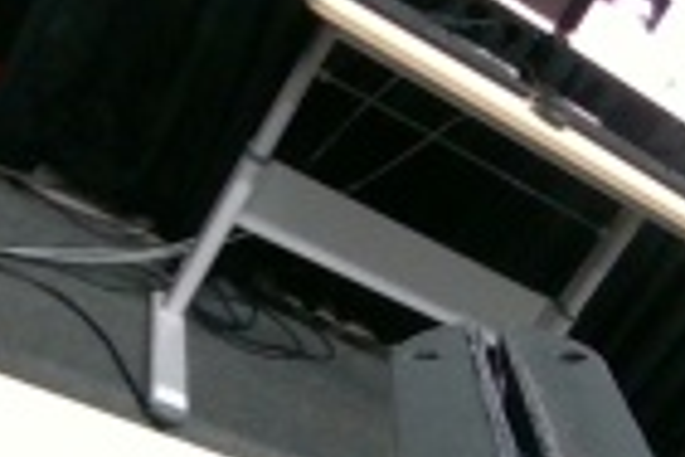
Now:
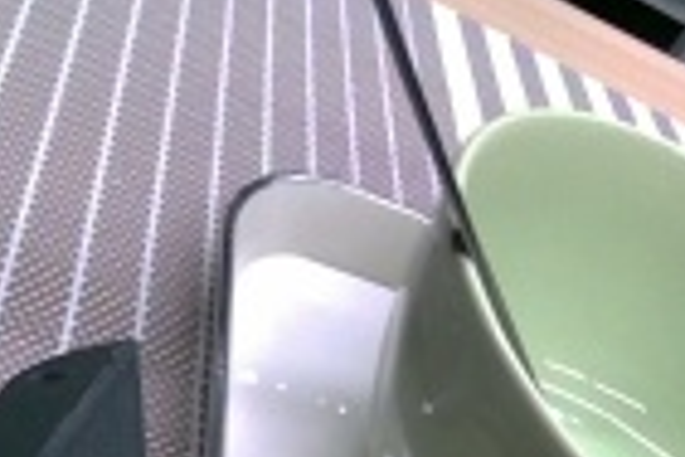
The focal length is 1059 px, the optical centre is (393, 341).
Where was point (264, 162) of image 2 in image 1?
out of view
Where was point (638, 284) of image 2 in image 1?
out of view
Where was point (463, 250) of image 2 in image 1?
out of view
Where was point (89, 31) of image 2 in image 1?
out of view
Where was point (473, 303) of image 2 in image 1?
out of view
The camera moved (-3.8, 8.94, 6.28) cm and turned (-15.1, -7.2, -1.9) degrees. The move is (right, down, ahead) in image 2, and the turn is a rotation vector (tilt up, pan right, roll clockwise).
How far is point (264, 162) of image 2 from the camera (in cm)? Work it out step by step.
Same point in image 1: out of view, so can't triangulate
Depth by eye ≈ 26.4 cm
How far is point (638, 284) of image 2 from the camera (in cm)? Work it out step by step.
Same point in image 1: out of view, so can't triangulate
Depth by eye ≈ 21.7 cm
